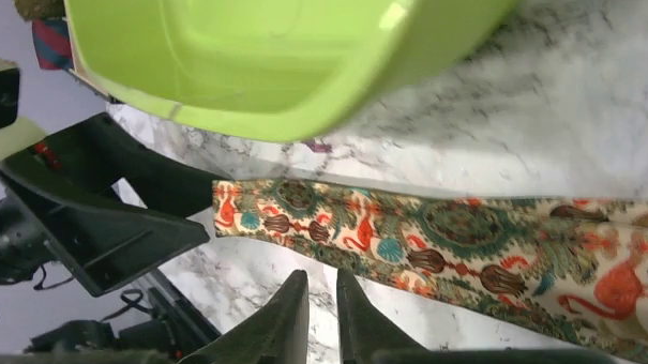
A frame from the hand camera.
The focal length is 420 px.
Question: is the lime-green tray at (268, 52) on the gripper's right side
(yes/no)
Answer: No.

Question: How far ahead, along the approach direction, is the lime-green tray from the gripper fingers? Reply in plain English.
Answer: 16.3 centimetres forward.

